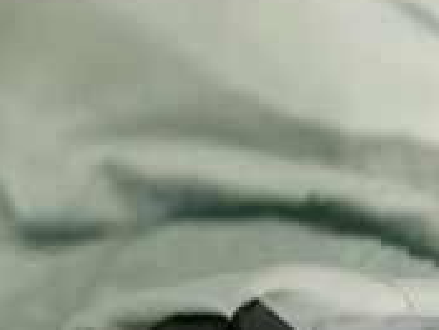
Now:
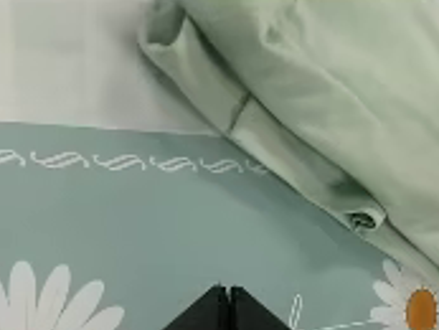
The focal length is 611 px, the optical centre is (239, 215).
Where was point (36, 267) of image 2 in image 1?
out of view
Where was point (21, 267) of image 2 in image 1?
out of view
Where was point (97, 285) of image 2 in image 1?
out of view
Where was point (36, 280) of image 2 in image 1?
out of view
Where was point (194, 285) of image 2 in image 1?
out of view
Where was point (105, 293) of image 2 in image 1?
out of view
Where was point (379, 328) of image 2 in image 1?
out of view
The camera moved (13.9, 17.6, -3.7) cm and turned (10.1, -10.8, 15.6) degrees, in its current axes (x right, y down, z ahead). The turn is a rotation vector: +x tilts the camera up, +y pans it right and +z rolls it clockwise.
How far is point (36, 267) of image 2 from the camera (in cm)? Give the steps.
Same point in image 1: out of view, so can't triangulate
Estimated depth ≈ 31.2 cm
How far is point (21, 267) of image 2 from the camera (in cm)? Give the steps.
Same point in image 1: out of view, so can't triangulate
Estimated depth ≈ 30.8 cm
